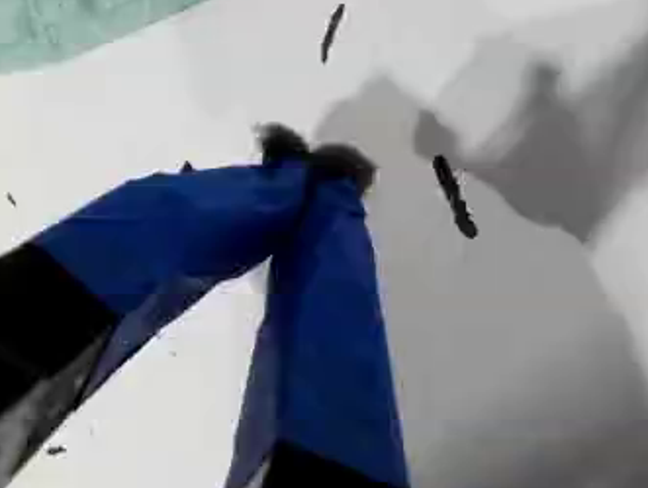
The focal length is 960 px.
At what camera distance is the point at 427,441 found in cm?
19.0

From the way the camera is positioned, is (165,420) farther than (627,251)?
Yes

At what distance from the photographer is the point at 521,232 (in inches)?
6.74

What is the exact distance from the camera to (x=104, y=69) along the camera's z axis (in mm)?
220

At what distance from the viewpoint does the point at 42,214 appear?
24.1 cm

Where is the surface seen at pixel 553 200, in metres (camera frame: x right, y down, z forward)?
(0.039, -0.007, 0.167)

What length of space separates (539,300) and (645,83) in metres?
0.041

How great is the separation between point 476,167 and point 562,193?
0.053 ft

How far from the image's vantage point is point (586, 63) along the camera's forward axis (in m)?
0.159

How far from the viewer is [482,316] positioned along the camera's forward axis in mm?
178

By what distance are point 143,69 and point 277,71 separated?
0.037 m

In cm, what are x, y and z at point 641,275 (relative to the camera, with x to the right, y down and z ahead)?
(5.2, 0.5, 16.1)

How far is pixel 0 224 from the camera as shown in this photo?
0.251 metres

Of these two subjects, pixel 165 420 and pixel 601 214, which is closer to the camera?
pixel 601 214

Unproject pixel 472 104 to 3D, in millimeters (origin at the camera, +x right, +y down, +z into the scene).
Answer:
(26, -25, 172)

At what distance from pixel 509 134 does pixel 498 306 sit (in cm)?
3.1

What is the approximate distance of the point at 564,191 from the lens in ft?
0.543

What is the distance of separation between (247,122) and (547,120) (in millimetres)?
64

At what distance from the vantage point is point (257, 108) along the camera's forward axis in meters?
0.198
